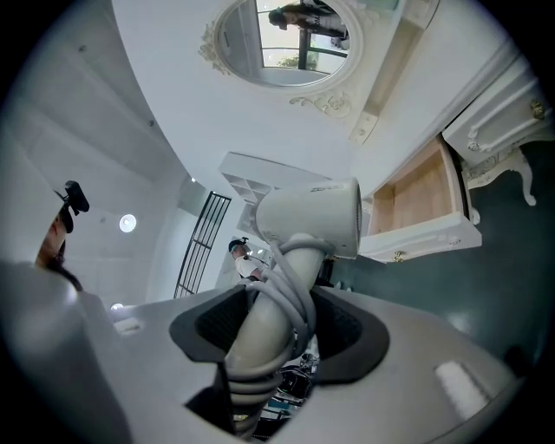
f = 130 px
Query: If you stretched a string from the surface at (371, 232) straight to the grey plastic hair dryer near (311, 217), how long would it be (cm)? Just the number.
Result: 40.8
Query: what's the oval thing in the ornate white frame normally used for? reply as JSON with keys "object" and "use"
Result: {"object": "mirror", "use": "looking at your reflection, e.g. while grooming"}
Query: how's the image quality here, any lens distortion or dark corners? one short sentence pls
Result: It's a wide fisheye view with strong distortion and black corners, and fine detail is a bit soft.
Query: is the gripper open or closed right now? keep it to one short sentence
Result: It's closed around the handle of the thing it's holding.
